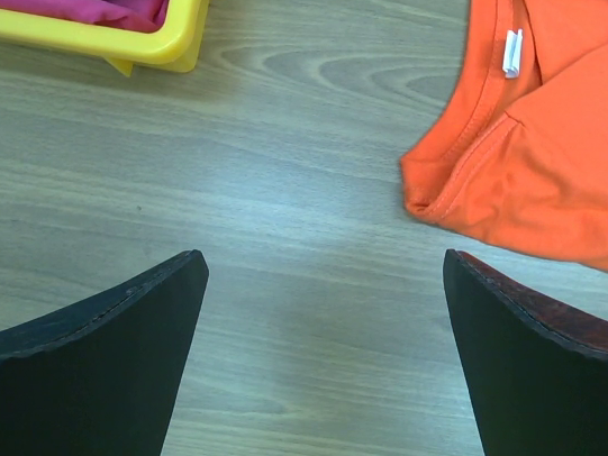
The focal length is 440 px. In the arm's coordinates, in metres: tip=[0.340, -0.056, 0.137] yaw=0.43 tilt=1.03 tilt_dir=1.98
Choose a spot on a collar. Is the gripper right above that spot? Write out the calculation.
Collar: pixel (473, 116)
Spot straight below the gripper: (327, 265)
Offset right in the image ≈ 0.093 m
Offset up in the image ≈ 0.092 m
Image right, in the arm's axes = (cos(yaw), sin(yaw)) = (cos(0.43), sin(0.43)) = (0.909, 0.417)
Image up, in the arm's axes = (-sin(yaw), cos(yaw)) = (-0.417, 0.909)
Move = offset right * image right + offset up * image up = 0.093 * (0.909, 0.417) + 0.092 * (-0.417, 0.909) = (0.046, 0.122) m
Goal = tip + move = (0.340, -0.056) + (0.046, 0.122) = (0.386, 0.066) m
Distance to move = sqrt(0.046^2 + 0.122^2) = 0.130 m
Lined up (within 0.02 m)? 0.130 >= 0.02, so no
